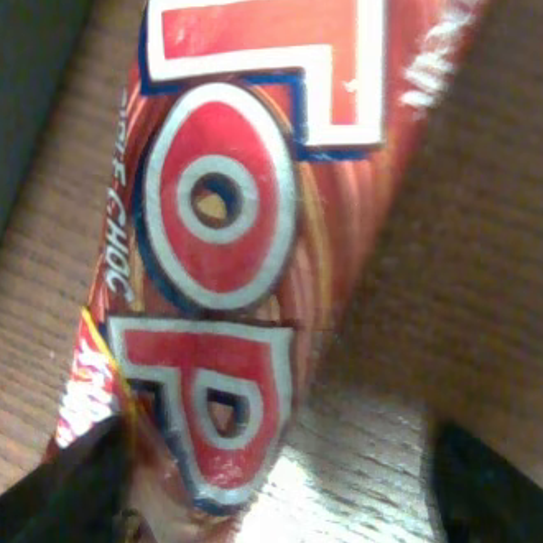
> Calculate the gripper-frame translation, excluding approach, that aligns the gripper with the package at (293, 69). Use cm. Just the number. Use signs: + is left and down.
(-0.3, -6.4)
